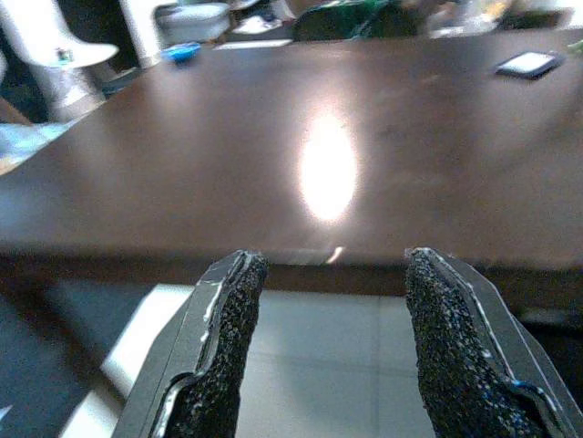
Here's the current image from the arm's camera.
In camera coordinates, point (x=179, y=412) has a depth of 2.4 inches.
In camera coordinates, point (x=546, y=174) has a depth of 15.0 inches.
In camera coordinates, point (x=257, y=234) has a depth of 13.4 inches.
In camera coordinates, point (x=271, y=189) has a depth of 15.6 inches.
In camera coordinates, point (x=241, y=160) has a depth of 17.7 inches.
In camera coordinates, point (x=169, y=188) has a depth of 16.3 inches.
